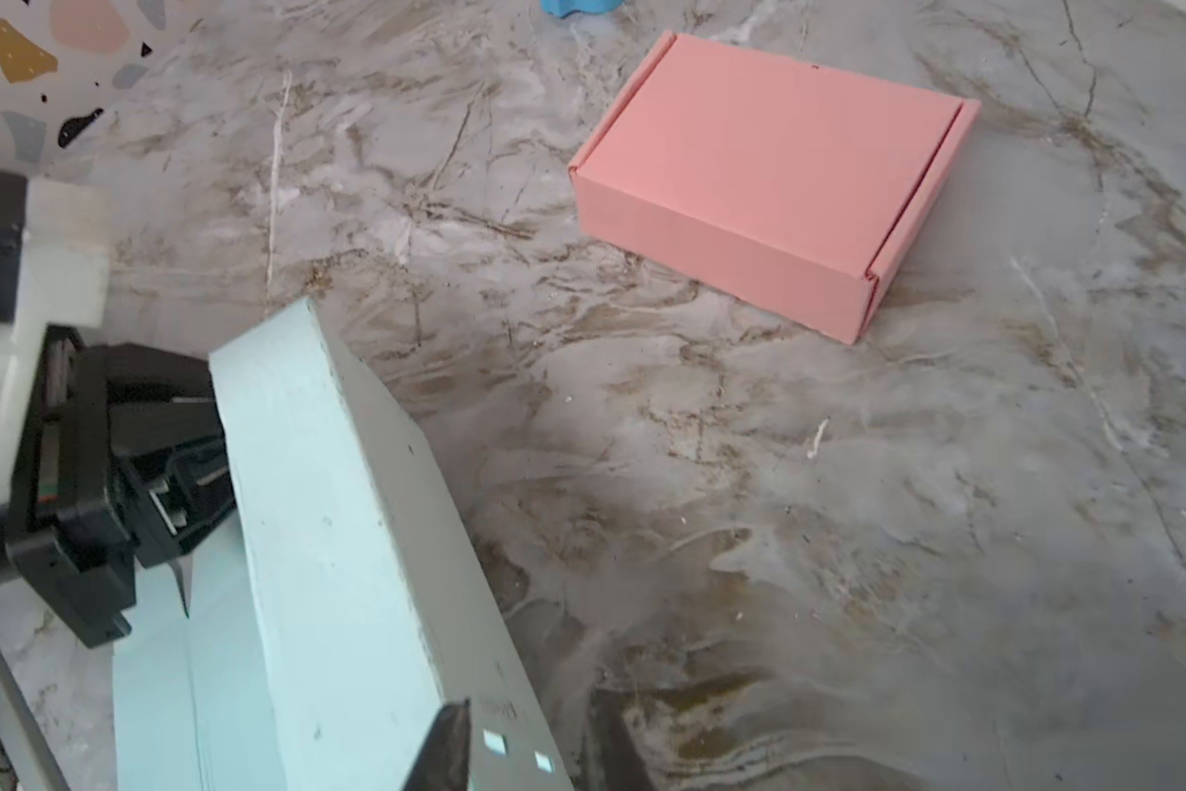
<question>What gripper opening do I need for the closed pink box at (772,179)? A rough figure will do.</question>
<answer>~4 in</answer>
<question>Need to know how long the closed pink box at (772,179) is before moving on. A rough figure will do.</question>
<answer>~6 in</answer>
